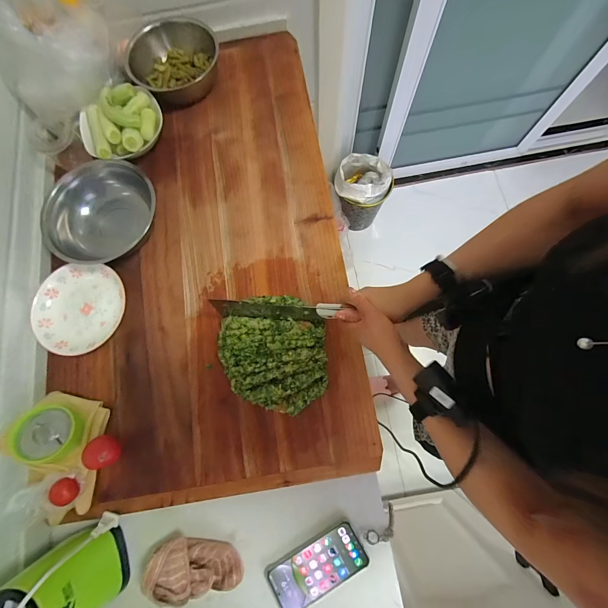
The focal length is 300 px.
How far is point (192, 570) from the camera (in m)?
0.46
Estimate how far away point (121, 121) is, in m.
0.59
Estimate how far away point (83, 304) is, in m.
0.56
